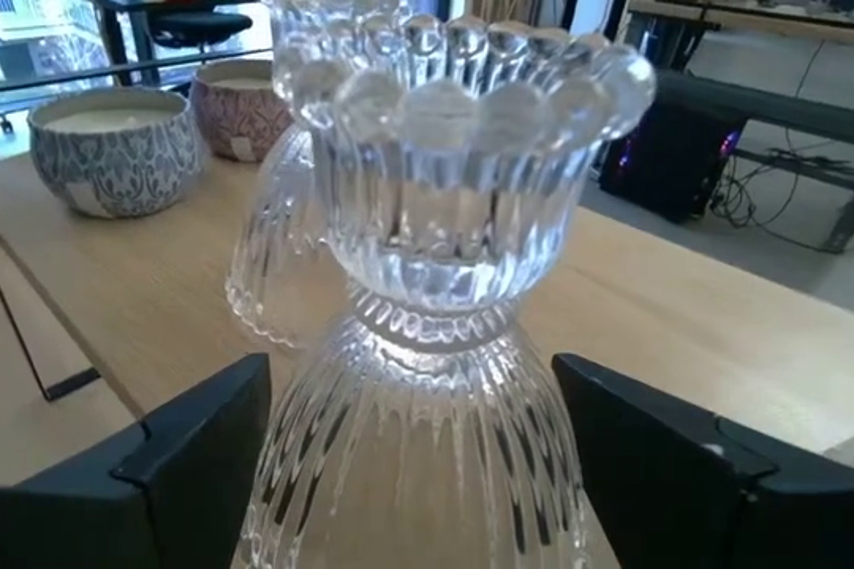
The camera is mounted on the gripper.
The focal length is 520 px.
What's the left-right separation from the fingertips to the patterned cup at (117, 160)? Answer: That's 104 millimeters to the left.
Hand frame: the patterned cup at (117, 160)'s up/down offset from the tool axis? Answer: About 33 millimeters up.
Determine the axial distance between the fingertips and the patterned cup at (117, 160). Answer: About 96 millimeters, forward only.
